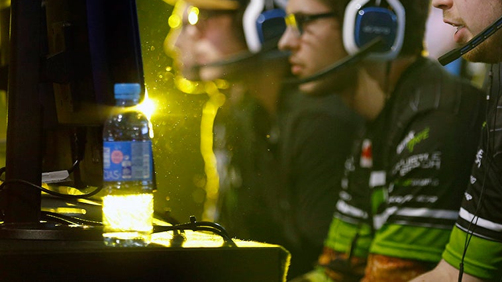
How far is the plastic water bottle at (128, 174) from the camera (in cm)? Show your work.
Opposite edges: (128, 83), (128, 244)
True size ≈ 21.1 cm
Apparent size = 244 − 83 = 161 px
Focal length ≈ 4170 px
Depth = focal length × true size / apparent size = 4170 × 21.1 / 161 = 546.5 cm
